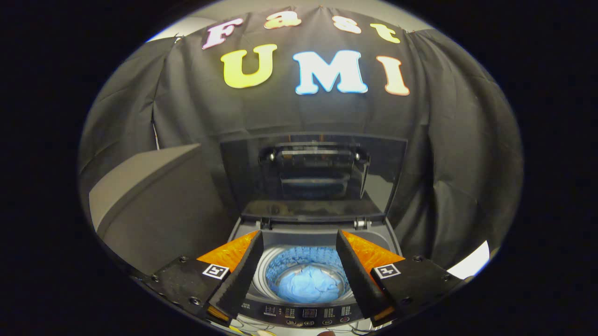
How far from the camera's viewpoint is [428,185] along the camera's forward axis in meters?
0.685

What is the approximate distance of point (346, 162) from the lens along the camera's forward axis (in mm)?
263

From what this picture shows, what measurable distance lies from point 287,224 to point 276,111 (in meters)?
0.610

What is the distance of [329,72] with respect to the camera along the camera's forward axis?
0.570 m

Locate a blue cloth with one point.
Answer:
(308,284)

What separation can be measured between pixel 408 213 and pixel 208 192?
1153mm

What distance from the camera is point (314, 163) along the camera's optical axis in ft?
0.880

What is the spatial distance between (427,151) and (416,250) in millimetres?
709

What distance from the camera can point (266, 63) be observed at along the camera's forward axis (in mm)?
561

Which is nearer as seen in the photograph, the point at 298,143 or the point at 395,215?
the point at 298,143

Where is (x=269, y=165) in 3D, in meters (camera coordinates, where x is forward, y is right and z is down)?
(0.275, -0.061, -0.019)

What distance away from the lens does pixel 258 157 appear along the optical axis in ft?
0.875

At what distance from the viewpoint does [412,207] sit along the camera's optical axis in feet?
2.764

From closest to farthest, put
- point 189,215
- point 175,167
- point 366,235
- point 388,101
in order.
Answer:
point 175,167 < point 189,215 < point 366,235 < point 388,101

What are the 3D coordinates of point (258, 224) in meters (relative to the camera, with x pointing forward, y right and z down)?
(0.344, -0.108, 0.139)

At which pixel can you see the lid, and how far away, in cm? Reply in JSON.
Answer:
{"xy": [313, 177], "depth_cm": 28.5}

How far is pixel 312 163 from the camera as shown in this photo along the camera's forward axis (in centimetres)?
26.8

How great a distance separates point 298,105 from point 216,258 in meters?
0.747

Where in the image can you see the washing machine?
[305,243]
